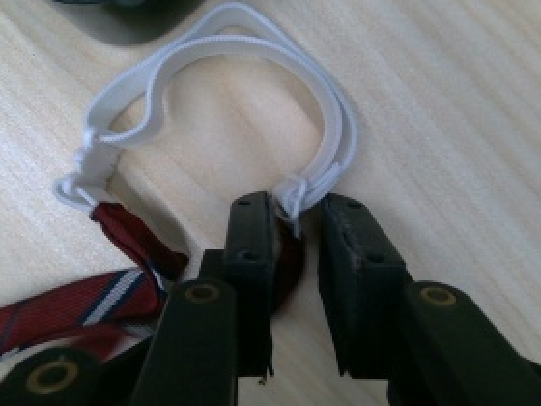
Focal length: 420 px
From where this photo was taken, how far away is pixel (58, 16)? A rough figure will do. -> 11 cm.
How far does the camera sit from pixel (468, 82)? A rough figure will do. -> 11 cm.
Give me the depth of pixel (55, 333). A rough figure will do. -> 9 cm.
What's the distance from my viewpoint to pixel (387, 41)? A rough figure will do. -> 11 cm.
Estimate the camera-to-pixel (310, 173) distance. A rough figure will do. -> 9 cm.
